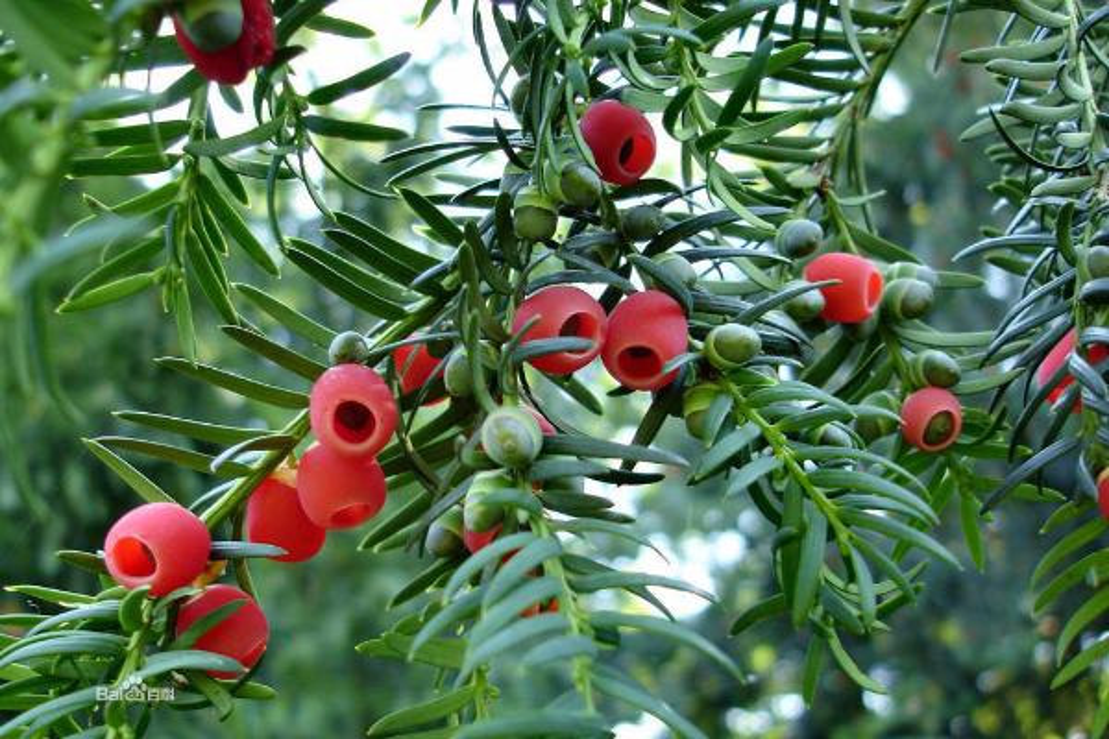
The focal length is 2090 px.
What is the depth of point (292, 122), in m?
0.214
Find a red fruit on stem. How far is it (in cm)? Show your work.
Pixel: (158, 547)
Endpoints: (104, 557), (211, 538)
Size in the image = sqrt((211 - 104)^2 + (557 - 538)^2) = 109 px
Physical size: about 1.1 cm
Distance = focal length * physical size / size in the image = 2090 * 1.1 / 109 = 21.1 cm
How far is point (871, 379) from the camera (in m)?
0.241
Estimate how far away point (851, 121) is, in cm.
25.9
